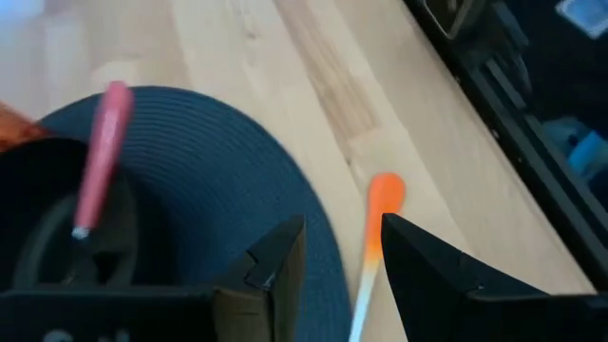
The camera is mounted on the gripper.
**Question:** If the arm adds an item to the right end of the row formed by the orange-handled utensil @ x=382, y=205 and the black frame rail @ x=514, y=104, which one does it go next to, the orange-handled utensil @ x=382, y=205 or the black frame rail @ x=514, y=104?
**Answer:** the black frame rail

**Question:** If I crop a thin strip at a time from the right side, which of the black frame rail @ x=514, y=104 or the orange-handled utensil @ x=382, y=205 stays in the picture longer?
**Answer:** the orange-handled utensil

